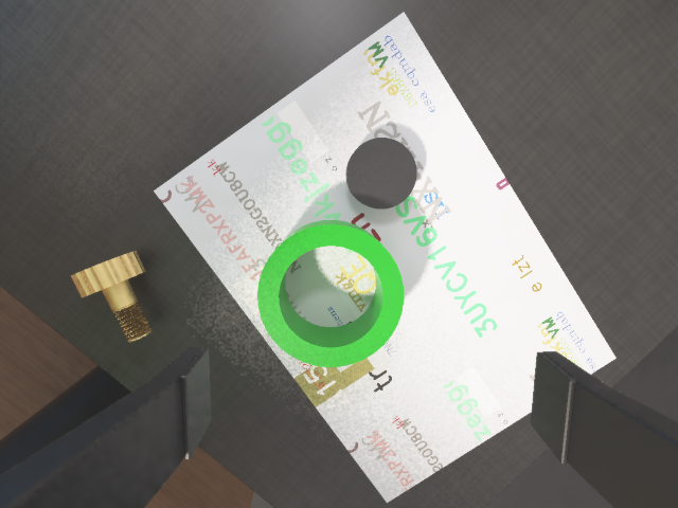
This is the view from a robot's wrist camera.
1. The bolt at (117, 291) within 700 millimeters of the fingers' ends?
Yep.
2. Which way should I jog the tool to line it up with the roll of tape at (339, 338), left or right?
Going by the photo, left.
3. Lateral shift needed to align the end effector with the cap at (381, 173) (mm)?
I'd say 22 millimeters right.
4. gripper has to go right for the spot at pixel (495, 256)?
Yep.
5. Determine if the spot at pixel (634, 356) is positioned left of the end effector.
Nope.
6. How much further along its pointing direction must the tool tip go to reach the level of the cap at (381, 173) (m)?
0.217 meters along the approach axis.
